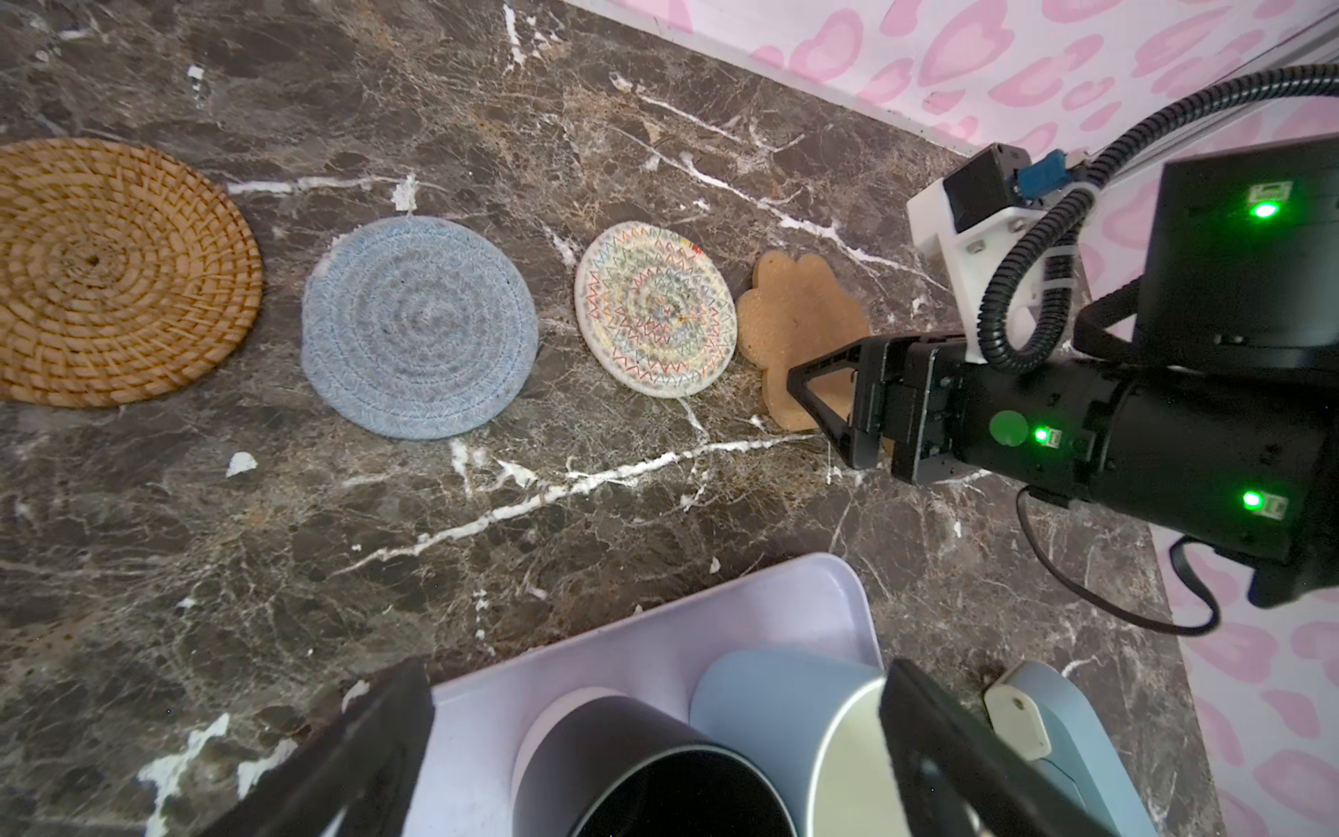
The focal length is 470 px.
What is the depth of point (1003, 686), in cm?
32.0
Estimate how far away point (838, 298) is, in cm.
34.9
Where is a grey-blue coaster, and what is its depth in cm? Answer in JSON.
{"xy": [420, 326], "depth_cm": 22.9}
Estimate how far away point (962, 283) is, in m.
0.22
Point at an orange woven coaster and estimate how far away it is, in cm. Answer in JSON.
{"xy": [127, 245], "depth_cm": 19.1}
